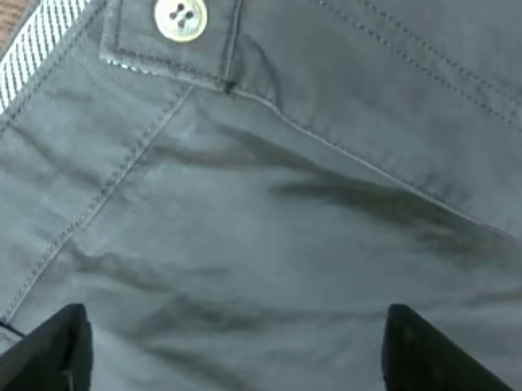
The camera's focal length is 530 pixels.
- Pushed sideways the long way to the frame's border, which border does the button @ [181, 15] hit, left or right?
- Right
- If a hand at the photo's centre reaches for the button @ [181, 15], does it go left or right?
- Left
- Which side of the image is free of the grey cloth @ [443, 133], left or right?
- Left
